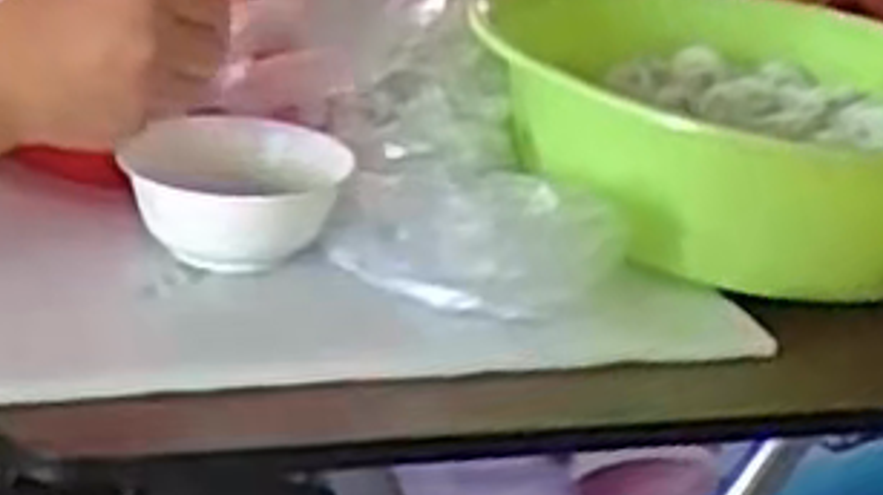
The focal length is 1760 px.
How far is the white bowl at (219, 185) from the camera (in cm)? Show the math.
Endpoints: (116, 159), (354, 159)
Real size ≈ 12.1 cm
Size in the image = 354 − 116 = 238 px
Depth = focal length × real size ÷ size in the image = 1760 × 12.1 ÷ 238 = 89.5 cm
